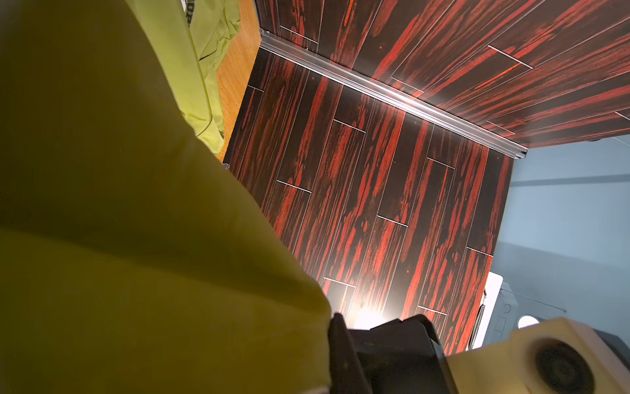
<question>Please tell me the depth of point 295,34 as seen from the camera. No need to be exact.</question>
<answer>61cm.</answer>
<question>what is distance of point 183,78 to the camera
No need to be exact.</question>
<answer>25cm.</answer>
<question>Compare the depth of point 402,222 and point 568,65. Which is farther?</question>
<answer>Point 402,222.</answer>
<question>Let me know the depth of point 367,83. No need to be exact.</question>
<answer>69cm.</answer>
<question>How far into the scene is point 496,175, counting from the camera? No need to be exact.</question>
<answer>78cm.</answer>
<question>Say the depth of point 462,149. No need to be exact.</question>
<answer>76cm.</answer>
